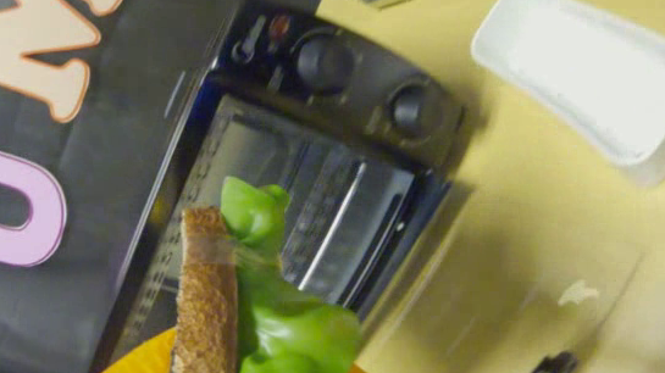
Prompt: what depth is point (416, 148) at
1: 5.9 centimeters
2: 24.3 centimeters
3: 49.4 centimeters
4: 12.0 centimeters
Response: 2

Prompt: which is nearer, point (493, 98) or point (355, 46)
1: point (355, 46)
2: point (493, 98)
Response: 1

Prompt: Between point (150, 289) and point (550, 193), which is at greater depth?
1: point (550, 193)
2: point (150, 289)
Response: 1

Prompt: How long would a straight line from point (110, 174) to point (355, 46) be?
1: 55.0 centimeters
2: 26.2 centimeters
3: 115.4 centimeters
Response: 1

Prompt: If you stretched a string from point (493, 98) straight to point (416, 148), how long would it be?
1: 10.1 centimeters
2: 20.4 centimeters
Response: 1

